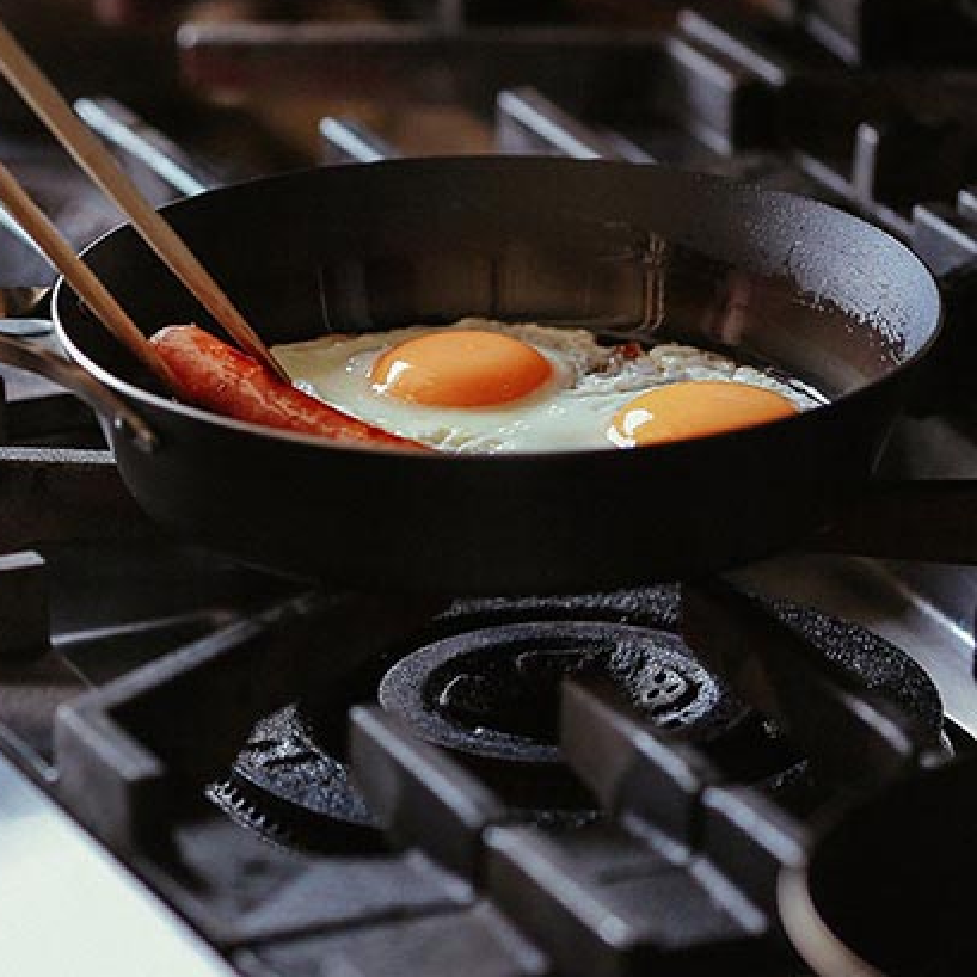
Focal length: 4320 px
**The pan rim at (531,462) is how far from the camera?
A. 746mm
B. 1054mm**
B. 1054mm

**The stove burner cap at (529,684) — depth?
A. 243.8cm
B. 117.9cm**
B. 117.9cm

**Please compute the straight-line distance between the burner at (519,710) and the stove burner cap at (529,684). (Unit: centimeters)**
1.1cm

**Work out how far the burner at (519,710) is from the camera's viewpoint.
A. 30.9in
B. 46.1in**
B. 46.1in

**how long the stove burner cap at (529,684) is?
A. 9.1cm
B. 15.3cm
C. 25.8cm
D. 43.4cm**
A. 9.1cm

